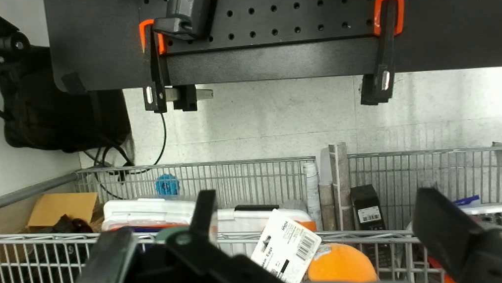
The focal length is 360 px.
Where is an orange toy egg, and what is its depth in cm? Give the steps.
Location: (345, 264)
Edge pixels: (311, 262), (372, 264)
Apparent size = √((372 - 311)² + (264 - 262)²) = 61 px
Real size ≈ 7.4 cm
Distance from the camera = focal length · real size / apparent size = 360 · 7.4 / 61 = 43.7 cm
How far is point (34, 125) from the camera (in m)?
0.934
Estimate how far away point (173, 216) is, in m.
0.980
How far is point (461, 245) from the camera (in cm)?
12.6
